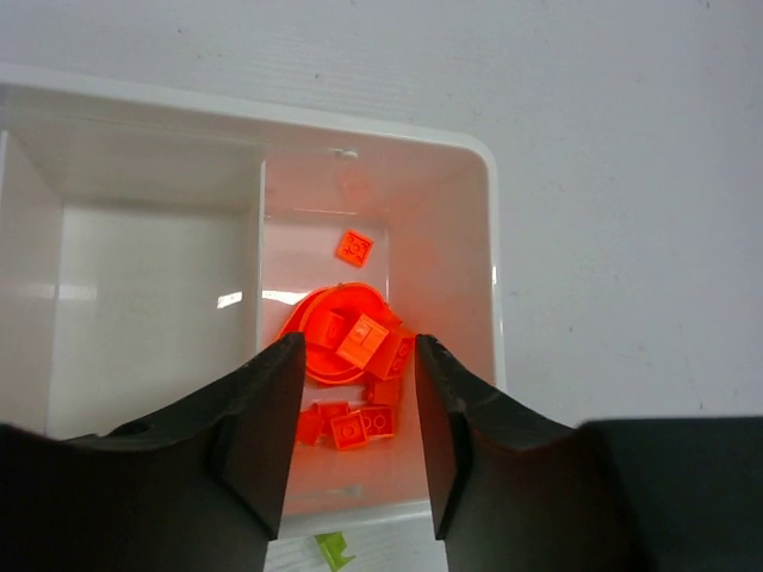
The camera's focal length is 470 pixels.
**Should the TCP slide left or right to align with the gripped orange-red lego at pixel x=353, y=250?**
left

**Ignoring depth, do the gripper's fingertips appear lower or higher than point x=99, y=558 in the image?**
higher

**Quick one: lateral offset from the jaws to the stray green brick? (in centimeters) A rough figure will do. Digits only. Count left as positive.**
+2

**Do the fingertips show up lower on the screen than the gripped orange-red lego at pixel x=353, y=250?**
yes

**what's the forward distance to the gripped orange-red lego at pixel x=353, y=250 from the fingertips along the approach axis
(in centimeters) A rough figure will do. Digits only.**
10

